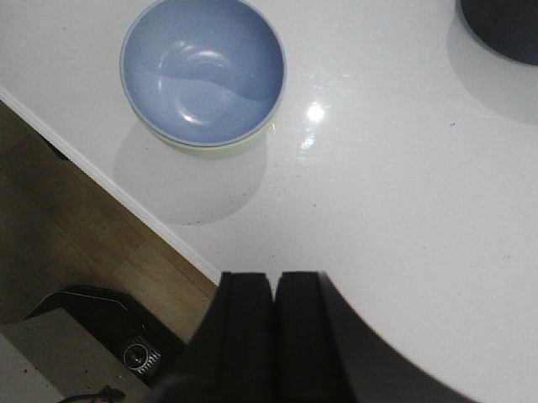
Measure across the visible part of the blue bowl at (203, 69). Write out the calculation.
Physical size ≈ 13.2 cm
Edges: (121, 73), (284, 73)
Size in the image = 284 - 121 = 163 px
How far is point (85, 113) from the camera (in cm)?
40.0
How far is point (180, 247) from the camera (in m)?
0.361
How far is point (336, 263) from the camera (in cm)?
36.3
